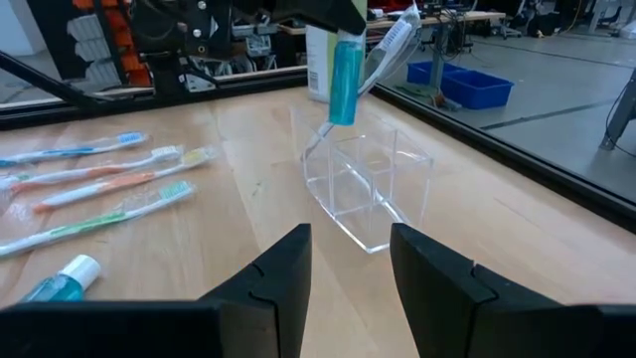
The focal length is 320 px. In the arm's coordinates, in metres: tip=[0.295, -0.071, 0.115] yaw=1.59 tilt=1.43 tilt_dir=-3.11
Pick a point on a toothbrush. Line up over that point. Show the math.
Toothbrush: at (386, 45)
Going straight down, the gripper lands: below the picture
Error right in the picture ≈ 0.055 m
Error up in the picture ≈ 0.247 m
Picture right, in the arm's axes = (cos(yaw), sin(yaw)) = (cos(1.59), sin(1.59)) = (-0.019, 1.000)
Picture up, in the arm's axes = (-sin(yaw), cos(yaw)) = (-1.000, -0.019)
Move = error right * picture right + error up * picture up = 0.055 * (-0.019, 1.000) + 0.247 * (-1.000, -0.019) = (-0.248, 0.050) m
New position = tip + move = (0.295, -0.071) + (-0.248, 0.050) = (0.047, -0.021) m
Length of the move = sqrt((-0.248)^2 + 0.050^2) = 0.253 m
Already lined up (within 0.02 m)? 0.253 >= 0.02, so no
